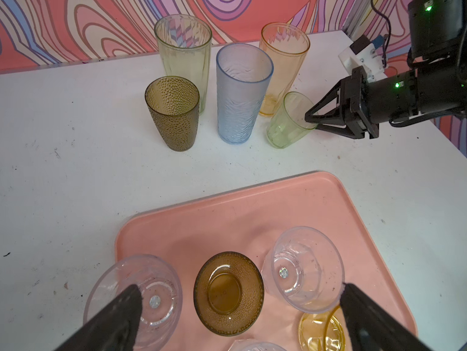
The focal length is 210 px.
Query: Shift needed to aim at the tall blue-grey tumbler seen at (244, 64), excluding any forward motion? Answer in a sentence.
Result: Move the gripper 0.01 m to the right and 0.10 m up.
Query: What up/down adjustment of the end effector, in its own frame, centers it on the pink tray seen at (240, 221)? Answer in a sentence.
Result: For the arm to point straight at the pink tray seen at (240, 221), its up/down shift in gripper coordinates is 0.11 m down.
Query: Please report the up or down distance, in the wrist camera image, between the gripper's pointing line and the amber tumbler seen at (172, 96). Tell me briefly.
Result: Roughly 0.05 m up.
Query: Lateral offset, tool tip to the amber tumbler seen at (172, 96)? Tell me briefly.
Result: From here, 0.11 m to the left.
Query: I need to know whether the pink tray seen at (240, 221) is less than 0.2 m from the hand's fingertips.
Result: no
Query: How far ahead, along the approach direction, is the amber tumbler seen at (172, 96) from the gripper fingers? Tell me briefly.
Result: 0.31 m more.
